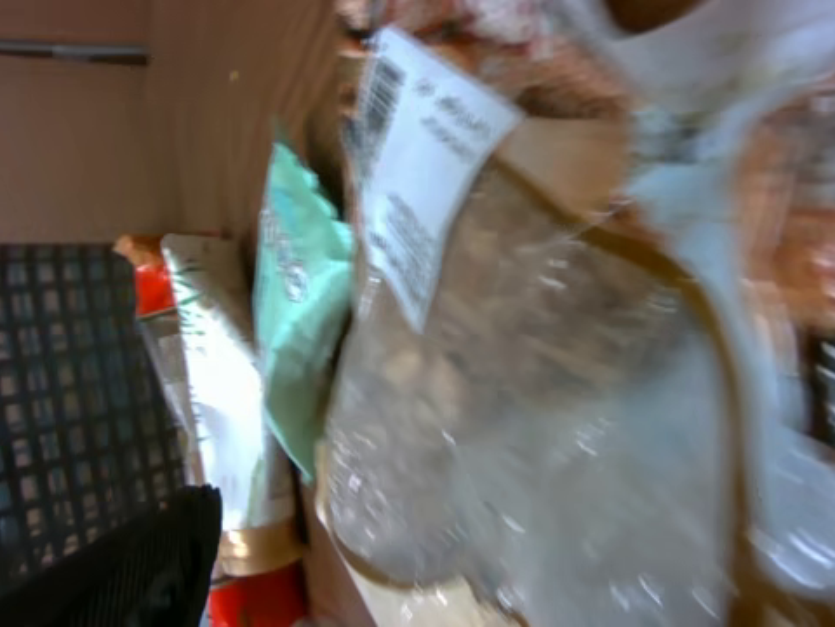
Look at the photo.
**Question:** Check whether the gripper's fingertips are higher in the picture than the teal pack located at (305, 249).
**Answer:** no

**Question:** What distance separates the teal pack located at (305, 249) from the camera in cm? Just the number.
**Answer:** 19.5

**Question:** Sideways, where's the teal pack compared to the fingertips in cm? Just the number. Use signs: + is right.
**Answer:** -4.6

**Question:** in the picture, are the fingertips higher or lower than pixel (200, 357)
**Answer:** lower

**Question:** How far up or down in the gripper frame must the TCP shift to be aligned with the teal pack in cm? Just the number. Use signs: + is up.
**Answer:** +0.9

